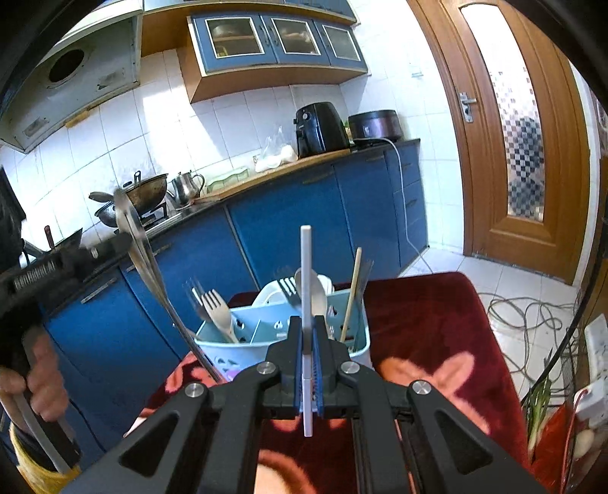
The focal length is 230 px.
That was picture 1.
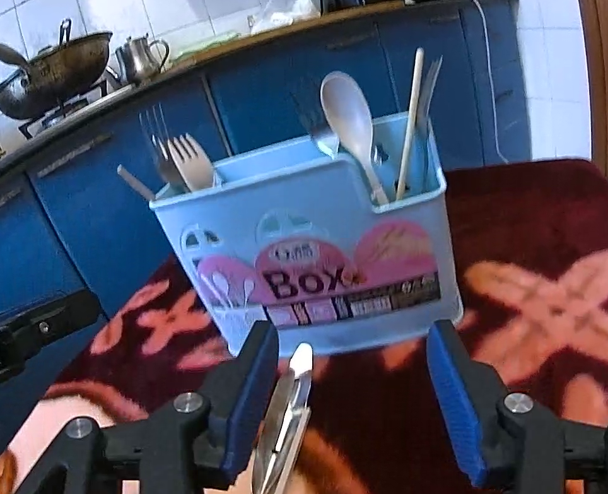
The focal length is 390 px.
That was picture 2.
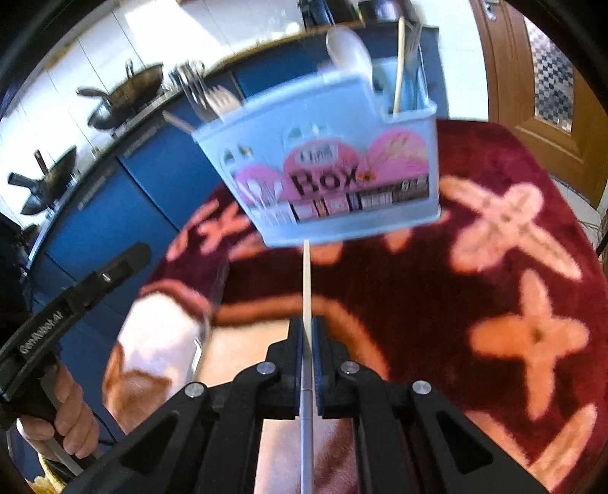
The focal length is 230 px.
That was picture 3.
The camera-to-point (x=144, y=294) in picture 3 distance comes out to two hundred seventy-seven millimetres.
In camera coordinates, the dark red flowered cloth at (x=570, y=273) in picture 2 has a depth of two hundred forty-five millimetres.
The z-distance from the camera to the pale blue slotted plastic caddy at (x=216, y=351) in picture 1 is two hundred thirty millimetres.
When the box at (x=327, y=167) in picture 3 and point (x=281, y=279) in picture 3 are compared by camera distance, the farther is point (x=281, y=279) in picture 3.
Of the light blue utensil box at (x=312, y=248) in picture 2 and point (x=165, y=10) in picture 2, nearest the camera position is the light blue utensil box at (x=312, y=248) in picture 2.
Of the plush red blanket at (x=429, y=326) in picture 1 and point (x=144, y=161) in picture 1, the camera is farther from point (x=144, y=161) in picture 1.
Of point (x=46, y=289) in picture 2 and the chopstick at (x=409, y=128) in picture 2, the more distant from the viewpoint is point (x=46, y=289) in picture 2.
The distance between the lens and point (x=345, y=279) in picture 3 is one hundred eighty millimetres.
